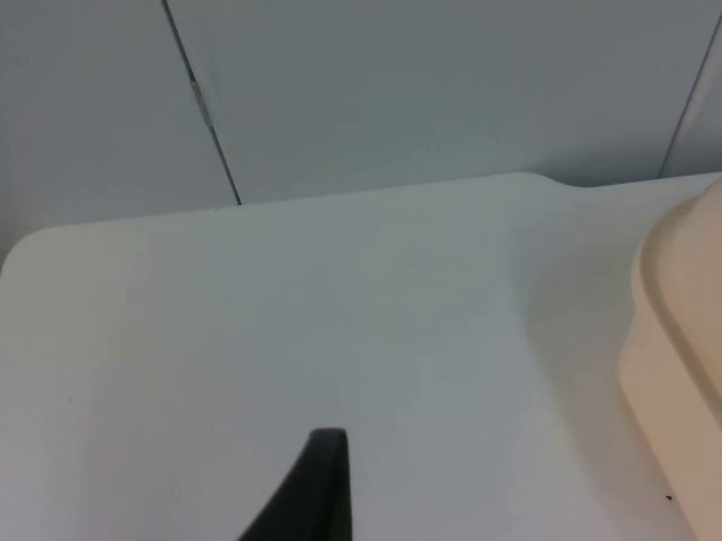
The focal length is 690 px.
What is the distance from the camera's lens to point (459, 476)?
488 mm

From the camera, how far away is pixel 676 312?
0.398m

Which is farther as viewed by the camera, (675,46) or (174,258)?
(174,258)

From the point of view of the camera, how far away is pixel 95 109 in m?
0.535

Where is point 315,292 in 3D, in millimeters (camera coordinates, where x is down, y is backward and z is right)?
(8, -587, -43)

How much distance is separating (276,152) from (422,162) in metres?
0.130

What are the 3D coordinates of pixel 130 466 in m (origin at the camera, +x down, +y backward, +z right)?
(0.134, -0.510, -0.172)

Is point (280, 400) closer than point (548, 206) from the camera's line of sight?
Yes

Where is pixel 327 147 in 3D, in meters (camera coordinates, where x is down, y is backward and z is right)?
(-0.117, -0.593, -0.032)

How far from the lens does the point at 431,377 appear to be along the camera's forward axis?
0.534 meters

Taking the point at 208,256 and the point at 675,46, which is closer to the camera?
the point at 675,46

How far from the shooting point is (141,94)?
1.727ft

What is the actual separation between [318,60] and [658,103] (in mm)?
291

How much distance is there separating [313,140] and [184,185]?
12.6 centimetres

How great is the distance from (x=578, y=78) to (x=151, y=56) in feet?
1.075

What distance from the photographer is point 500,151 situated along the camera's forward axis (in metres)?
0.620

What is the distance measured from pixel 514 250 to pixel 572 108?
5.01 inches

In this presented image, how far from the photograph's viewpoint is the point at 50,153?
0.571m

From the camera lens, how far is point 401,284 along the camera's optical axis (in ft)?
1.919

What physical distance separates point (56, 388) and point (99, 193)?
0.176 m

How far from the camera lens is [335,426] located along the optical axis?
1.691ft
